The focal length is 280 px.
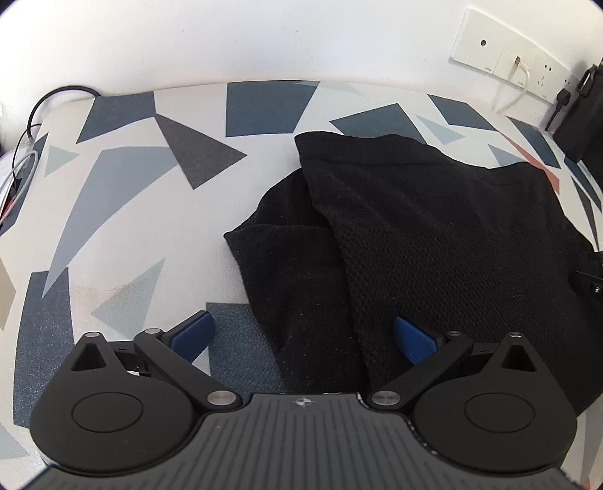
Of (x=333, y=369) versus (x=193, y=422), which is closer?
(x=193, y=422)

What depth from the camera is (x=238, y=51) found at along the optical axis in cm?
26.7

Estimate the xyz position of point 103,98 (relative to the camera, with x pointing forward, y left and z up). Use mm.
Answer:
(255, 258, 194)

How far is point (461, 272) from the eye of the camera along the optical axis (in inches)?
6.05

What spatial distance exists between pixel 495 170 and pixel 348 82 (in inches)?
8.31

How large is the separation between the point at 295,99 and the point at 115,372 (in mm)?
298

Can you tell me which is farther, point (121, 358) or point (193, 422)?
point (121, 358)

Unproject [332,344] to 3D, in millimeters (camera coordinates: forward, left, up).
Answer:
(132, -14, -47)

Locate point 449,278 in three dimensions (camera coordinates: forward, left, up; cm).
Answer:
(15.0, -8.7, -1.8)

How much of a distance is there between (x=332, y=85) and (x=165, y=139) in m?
0.208

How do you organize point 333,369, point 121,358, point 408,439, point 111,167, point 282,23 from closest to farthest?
point 408,439
point 121,358
point 333,369
point 111,167
point 282,23

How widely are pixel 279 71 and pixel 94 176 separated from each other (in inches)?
9.73

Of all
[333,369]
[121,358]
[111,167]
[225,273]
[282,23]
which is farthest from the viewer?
[282,23]

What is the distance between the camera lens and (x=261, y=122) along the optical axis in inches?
9.79

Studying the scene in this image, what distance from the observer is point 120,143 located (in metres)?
0.226

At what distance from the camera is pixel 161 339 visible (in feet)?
0.299

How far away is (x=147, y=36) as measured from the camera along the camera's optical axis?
0.218 metres

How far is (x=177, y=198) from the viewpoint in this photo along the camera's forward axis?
0.196 metres

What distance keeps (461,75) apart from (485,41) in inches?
2.96

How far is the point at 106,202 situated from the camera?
190mm

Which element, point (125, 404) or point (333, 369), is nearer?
point (125, 404)

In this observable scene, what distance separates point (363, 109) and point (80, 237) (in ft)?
1.008

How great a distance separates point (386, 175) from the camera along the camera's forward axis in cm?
20.9
